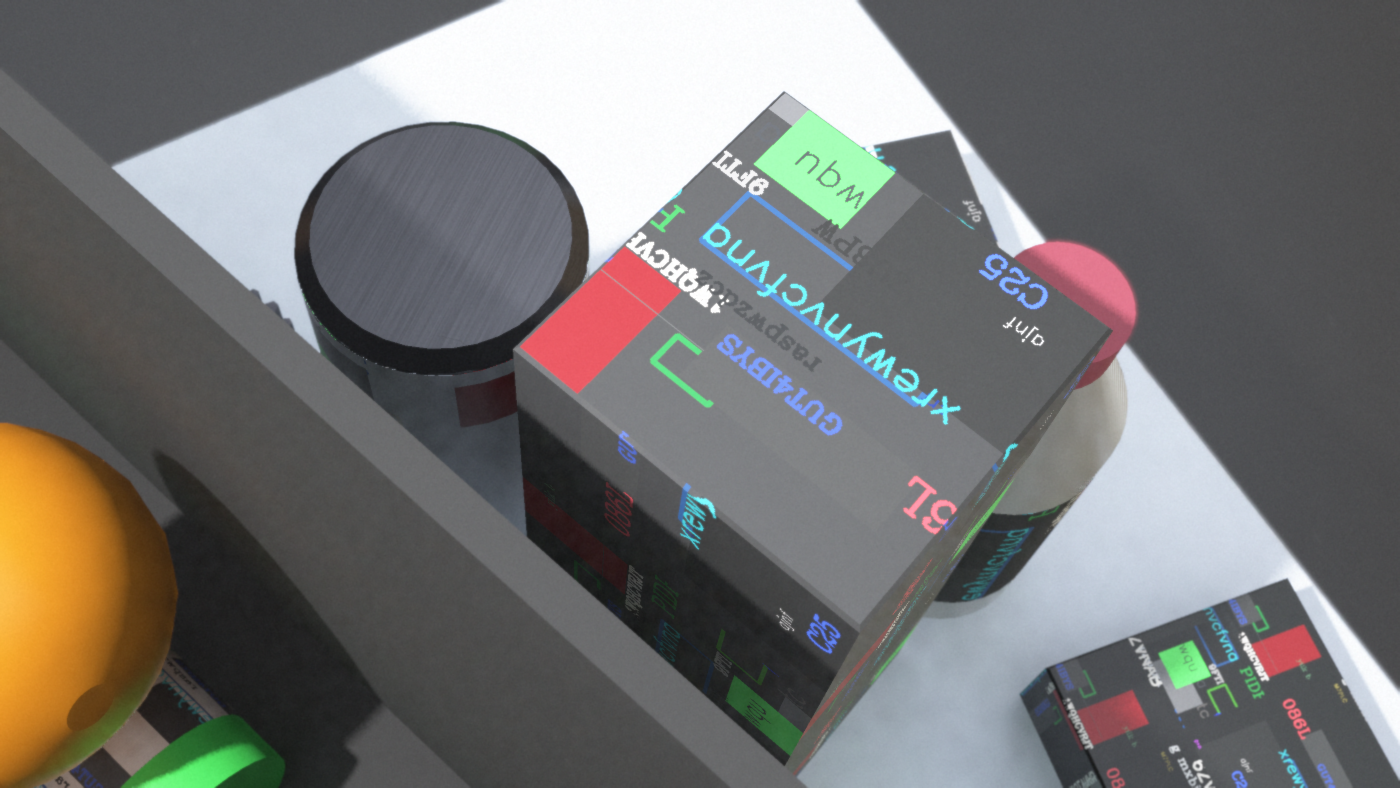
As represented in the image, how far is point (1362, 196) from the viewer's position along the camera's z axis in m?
1.504

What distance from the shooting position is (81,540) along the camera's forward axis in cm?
31.4

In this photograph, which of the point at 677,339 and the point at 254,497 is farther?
the point at 254,497

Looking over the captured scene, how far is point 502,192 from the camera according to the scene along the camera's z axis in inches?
14.06

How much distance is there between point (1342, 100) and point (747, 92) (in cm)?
121.5

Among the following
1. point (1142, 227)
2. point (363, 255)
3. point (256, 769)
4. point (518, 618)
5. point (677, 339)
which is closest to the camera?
point (518, 618)

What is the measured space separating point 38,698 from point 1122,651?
266 mm

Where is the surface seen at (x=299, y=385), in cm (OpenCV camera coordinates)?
(-5.7, -0.1, 22.6)

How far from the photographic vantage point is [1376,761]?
412mm

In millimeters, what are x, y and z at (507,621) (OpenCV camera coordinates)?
(-28, 34, 232)

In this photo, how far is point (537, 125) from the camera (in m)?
0.512

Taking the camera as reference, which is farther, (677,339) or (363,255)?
(363,255)

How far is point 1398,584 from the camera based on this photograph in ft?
4.376

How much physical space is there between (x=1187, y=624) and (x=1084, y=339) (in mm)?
186

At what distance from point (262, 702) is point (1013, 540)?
0.666 feet

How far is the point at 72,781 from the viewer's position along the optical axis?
0.362m

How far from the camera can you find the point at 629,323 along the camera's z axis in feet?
0.853
